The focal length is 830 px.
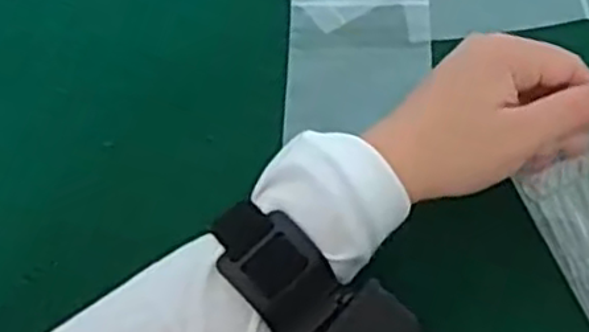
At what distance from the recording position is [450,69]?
379 millimetres

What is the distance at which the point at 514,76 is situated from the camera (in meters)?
0.37

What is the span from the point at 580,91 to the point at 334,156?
11.7cm

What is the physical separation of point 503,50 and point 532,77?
18 millimetres

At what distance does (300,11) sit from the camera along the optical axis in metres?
0.49

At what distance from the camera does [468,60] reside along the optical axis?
14.79 inches

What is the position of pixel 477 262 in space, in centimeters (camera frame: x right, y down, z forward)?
(9.3, 4.9, 41.5)

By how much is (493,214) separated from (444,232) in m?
0.03

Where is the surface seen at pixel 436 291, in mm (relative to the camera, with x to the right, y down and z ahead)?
(72, 64, 418)

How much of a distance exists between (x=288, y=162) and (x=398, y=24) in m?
0.15

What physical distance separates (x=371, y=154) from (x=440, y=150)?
0.03 metres

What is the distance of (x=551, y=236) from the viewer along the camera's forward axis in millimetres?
386

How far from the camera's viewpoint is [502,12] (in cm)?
47.6

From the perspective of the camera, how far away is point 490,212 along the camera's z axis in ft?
1.35

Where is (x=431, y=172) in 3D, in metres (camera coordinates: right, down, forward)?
(0.060, 0.003, 0.364)

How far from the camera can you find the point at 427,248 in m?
0.42

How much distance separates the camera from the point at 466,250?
41.6 cm
